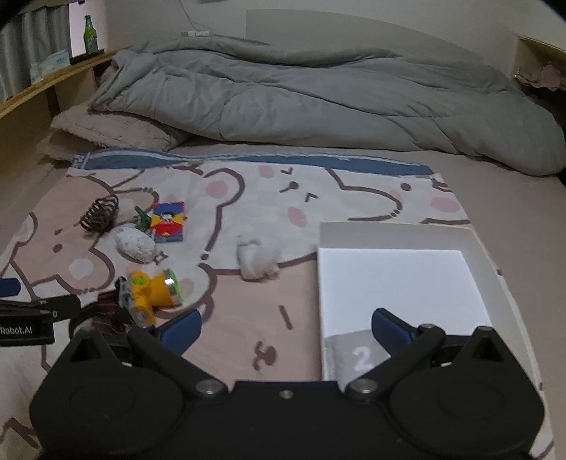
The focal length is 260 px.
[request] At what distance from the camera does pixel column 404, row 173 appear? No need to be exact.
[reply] Maybe 56 cm.
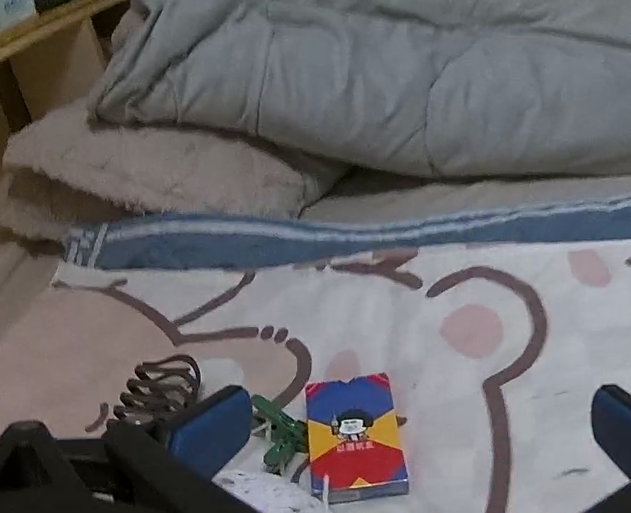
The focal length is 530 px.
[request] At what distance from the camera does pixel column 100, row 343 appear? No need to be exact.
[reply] Maybe 48 cm.
